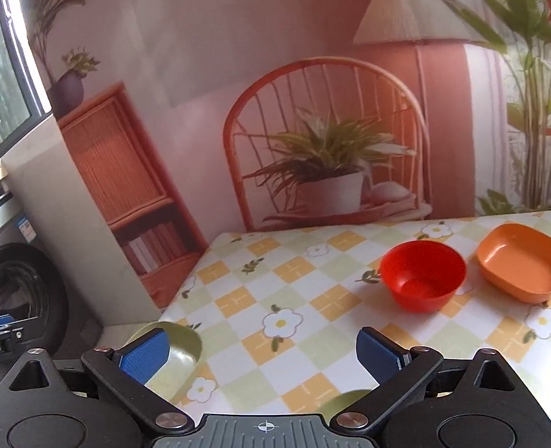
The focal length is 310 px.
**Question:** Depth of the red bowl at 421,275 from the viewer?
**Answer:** Approx. 0.41 m.

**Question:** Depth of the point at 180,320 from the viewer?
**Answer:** Approx. 0.48 m.

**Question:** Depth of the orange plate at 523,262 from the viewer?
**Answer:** Approx. 0.36 m.

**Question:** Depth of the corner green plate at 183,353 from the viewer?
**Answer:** Approx. 0.41 m.

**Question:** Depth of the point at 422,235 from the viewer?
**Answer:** Approx. 0.50 m.

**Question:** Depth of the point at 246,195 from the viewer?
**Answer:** Approx. 0.68 m.

